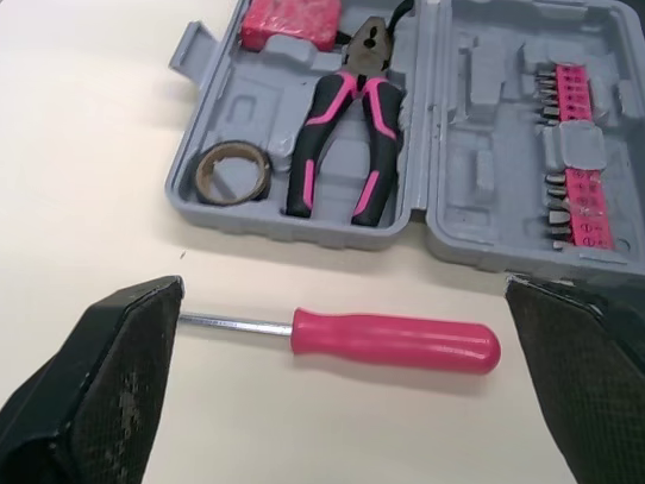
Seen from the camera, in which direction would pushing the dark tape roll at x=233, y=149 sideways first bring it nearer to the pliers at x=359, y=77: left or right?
Right

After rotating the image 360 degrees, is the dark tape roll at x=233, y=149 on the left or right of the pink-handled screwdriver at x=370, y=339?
Left

